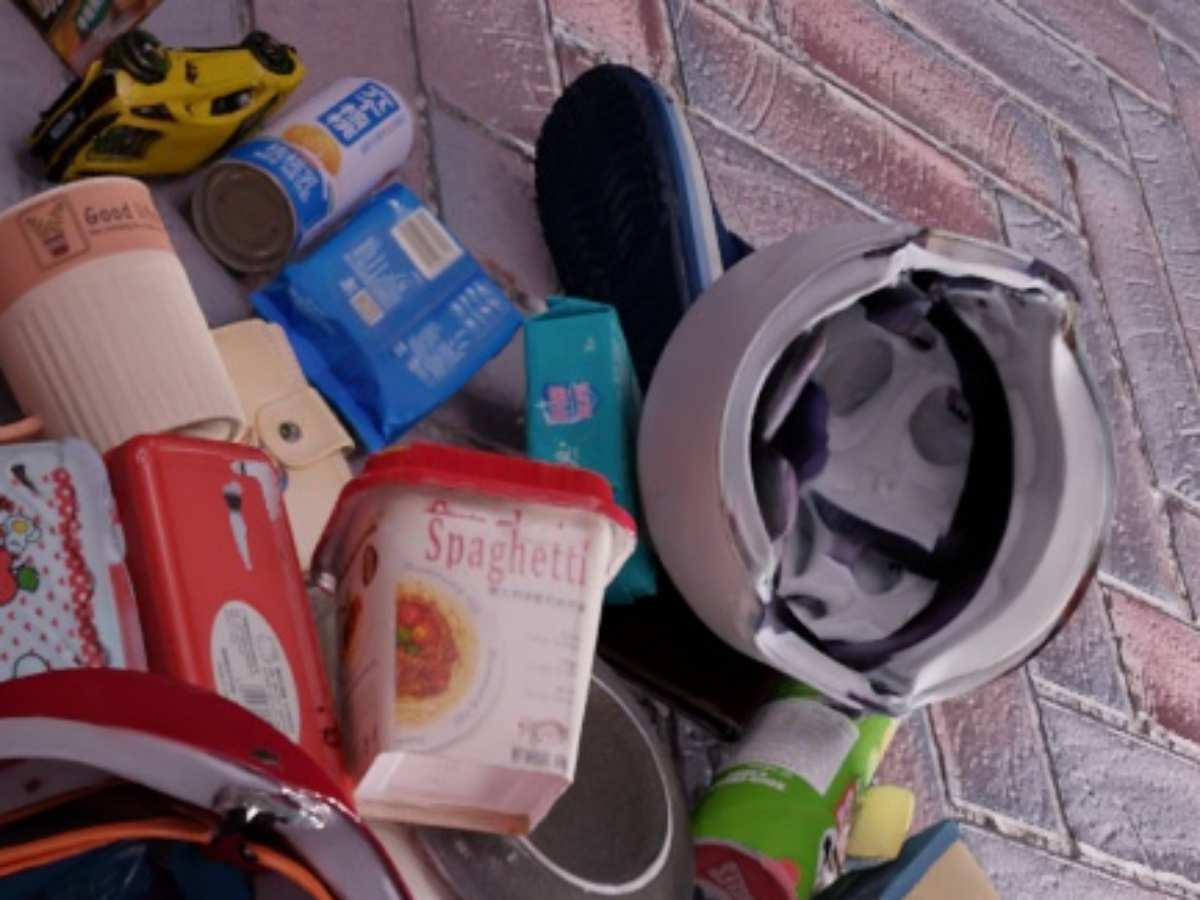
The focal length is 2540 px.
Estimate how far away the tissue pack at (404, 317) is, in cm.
117.5
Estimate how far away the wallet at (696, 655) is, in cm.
124.8
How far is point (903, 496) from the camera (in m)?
1.135
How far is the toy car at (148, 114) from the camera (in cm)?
112.1
